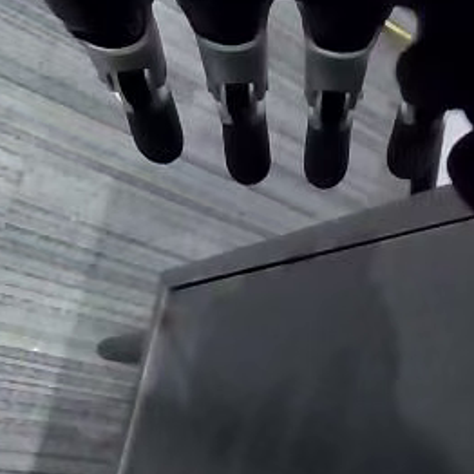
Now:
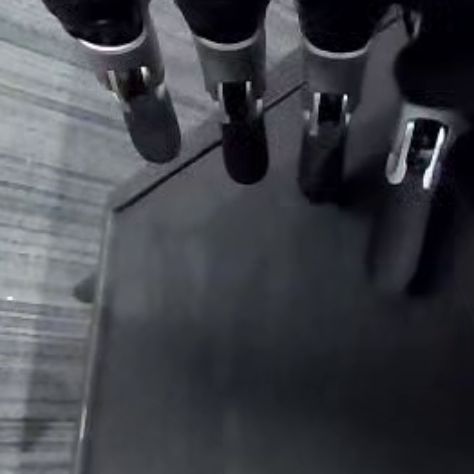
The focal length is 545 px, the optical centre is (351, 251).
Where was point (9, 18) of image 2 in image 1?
[75, 86]
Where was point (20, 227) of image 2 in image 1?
[56, 281]
